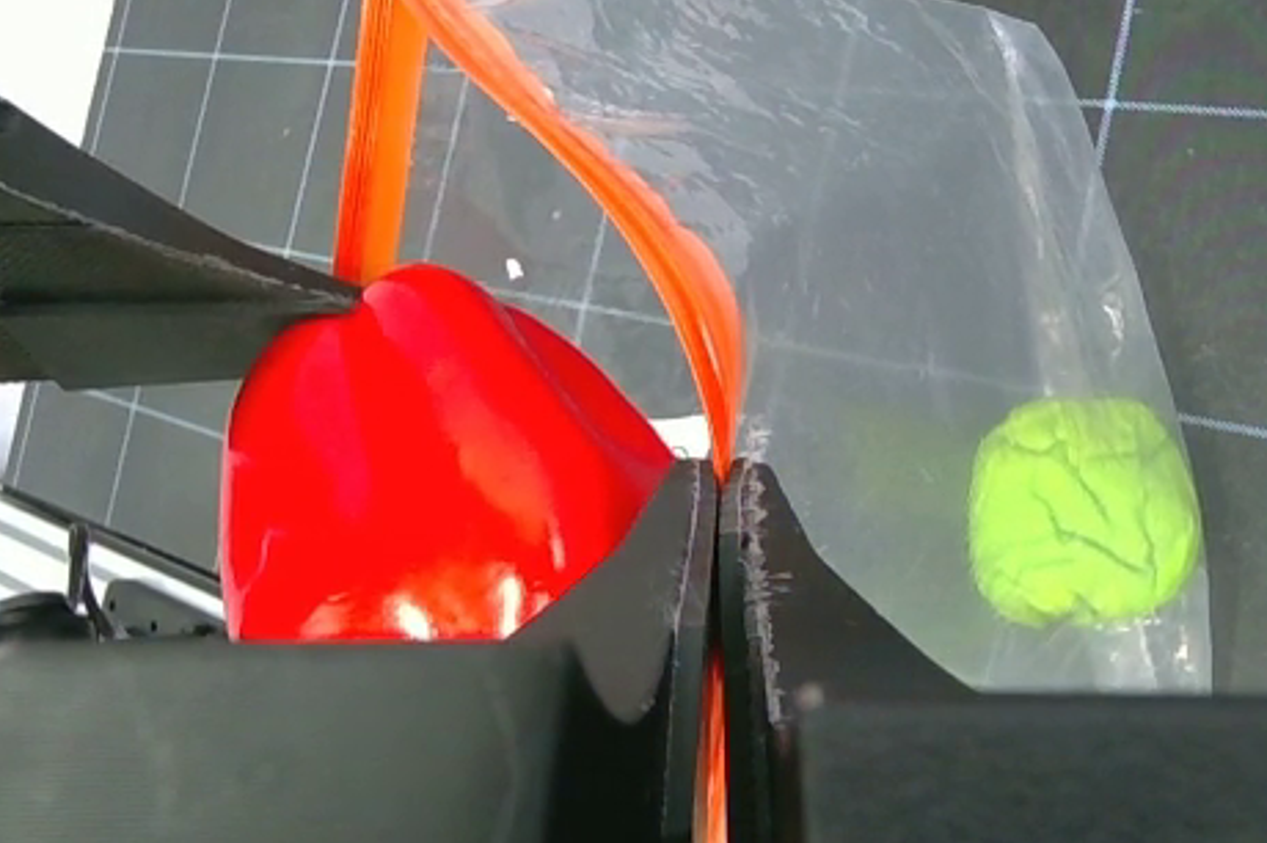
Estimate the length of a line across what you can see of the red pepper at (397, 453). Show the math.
Physical span ~ 7.1 cm
Edge pixels: (227, 453), (667, 453)
Span in the image = 667 - 227 = 440 px
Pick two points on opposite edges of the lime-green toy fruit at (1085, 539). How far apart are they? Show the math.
Physical span ~ 7.7 cm
Edge pixels: (1085, 400), (1085, 621)
Span in the image = 621 - 400 = 221 px
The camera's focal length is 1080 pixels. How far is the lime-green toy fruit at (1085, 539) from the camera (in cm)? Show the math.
Depth = focal length * physical span / span in the image = 1080 * 7.7 / 221 = 37.6 cm
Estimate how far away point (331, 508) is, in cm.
15.6
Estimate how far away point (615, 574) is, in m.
0.099
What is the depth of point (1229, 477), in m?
0.363
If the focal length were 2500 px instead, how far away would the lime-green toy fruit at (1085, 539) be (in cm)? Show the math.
Depth = focal length * physical span / span in the image = 2500 * 7.7 / 221 = 87.1 cm
